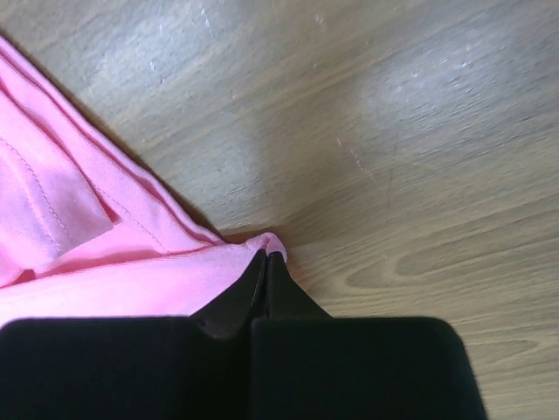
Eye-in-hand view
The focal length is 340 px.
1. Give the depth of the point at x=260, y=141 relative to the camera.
127 mm
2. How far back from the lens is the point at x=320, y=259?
157 mm
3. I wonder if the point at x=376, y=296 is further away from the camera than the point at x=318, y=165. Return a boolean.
True
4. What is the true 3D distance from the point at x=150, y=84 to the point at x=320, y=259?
99 mm
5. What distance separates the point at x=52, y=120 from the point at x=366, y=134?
118 mm
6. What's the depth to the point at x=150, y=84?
120 mm
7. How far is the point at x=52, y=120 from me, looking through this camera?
129 mm
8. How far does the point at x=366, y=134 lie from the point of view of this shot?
121 mm
